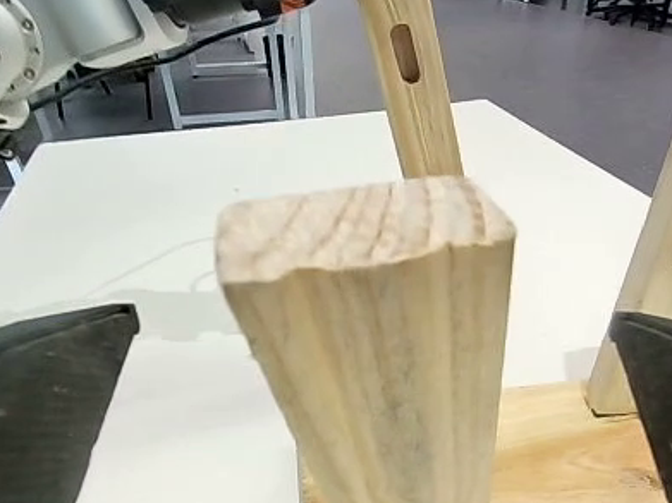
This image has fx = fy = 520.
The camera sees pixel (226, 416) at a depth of 13 in.
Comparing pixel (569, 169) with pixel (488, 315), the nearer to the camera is pixel (488, 315).
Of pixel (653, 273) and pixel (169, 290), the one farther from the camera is pixel (169, 290).
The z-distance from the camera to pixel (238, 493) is 11 in.
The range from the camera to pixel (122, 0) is 11 in.
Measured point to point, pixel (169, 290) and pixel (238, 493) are 9 in apart.
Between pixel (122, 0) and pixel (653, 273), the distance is 12 in.
